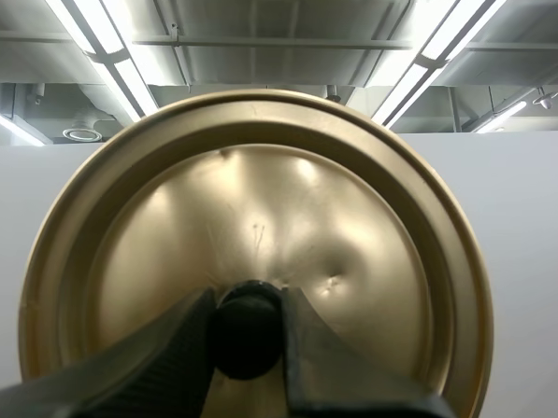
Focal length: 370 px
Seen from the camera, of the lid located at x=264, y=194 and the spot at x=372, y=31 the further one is the spot at x=372, y=31.
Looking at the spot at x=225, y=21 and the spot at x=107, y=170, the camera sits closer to the spot at x=107, y=170.
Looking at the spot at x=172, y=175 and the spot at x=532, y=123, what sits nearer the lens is the spot at x=172, y=175.
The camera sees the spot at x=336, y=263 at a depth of 149 mm.
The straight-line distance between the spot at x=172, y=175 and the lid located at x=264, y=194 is 40 mm.
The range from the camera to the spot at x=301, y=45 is 2243 mm.
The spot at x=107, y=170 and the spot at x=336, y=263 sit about 101 mm from each other.
